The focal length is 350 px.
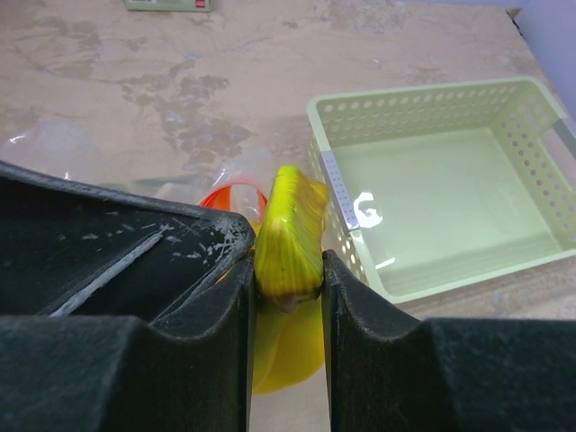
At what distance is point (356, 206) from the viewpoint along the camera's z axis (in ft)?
1.292

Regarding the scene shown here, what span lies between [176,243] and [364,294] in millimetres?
61

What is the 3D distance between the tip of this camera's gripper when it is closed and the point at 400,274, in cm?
24.7

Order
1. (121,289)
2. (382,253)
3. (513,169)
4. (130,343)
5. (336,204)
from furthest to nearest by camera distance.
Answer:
(513,169)
(382,253)
(336,204)
(121,289)
(130,343)

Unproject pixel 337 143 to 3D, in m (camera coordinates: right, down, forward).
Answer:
(0.052, -0.091, 0.416)

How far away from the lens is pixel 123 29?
1.501 ft

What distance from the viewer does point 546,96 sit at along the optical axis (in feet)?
1.315

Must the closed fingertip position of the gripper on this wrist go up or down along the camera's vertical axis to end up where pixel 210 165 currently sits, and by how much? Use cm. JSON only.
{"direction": "up", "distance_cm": 7.7}

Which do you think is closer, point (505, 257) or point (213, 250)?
point (213, 250)

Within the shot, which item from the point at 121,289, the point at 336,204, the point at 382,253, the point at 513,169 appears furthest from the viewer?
the point at 513,169

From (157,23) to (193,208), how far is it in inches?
18.25

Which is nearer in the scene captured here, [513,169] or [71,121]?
[71,121]

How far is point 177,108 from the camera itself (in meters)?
0.417

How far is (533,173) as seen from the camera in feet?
1.407

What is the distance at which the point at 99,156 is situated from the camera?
0.374 m

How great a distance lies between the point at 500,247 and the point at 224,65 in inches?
15.95

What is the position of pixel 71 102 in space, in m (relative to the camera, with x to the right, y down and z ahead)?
(-0.253, -0.135, 0.397)

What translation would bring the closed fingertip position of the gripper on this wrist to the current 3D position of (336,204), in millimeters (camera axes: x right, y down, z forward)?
(37, -30, 156)

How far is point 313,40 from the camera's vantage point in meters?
0.505

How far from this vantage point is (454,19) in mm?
584

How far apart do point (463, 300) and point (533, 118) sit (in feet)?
0.781

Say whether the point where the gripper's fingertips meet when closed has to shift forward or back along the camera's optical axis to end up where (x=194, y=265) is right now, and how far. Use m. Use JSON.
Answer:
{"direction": "back", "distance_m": 0.034}

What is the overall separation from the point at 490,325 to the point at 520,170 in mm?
496

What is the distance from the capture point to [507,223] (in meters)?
0.416

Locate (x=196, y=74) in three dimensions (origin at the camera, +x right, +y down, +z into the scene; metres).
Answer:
(-0.123, -0.185, 0.443)

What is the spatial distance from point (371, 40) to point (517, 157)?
0.880 ft

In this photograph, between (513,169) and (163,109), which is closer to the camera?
(163,109)
